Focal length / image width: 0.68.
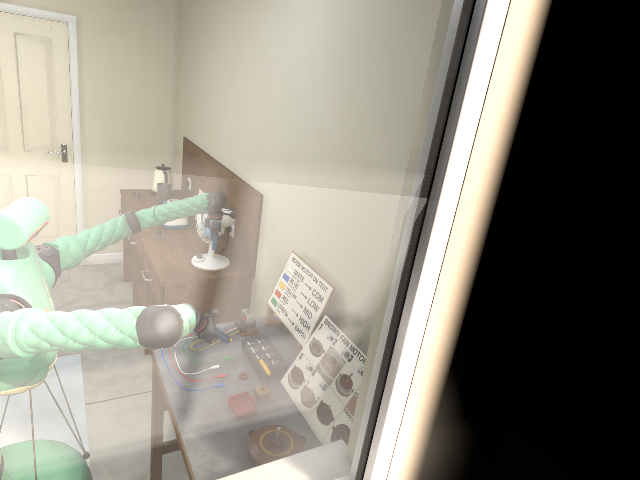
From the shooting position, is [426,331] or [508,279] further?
[508,279]

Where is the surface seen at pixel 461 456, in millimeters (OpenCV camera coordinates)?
(376, 576, 1181)

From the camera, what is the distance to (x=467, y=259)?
2.914 feet

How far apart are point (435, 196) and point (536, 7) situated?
0.35 m

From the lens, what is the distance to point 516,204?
2.952 feet

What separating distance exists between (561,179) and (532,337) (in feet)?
1.39

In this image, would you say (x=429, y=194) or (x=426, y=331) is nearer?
(x=429, y=194)

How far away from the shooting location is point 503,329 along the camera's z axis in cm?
105.0

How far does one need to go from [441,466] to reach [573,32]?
40.55 inches

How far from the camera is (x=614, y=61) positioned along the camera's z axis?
2.900 ft

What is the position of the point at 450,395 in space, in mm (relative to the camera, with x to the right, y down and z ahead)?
(307, 365, 1043)

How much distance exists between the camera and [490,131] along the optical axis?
0.79 meters

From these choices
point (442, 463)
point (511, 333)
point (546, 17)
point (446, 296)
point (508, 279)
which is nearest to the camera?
point (546, 17)

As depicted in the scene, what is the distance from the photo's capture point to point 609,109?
93.5 centimetres

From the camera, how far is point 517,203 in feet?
2.95

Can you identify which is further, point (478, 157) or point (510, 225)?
point (510, 225)

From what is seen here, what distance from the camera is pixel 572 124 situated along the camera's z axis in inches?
35.15

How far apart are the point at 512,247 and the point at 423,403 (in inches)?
15.67

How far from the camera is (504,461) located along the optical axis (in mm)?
2541

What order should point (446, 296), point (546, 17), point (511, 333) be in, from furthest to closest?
1. point (511, 333)
2. point (446, 296)
3. point (546, 17)

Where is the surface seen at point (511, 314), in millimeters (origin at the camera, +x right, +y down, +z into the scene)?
(450, 175, 1043)

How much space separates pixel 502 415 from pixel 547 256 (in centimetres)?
47.7

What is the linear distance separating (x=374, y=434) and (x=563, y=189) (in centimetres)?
67.8
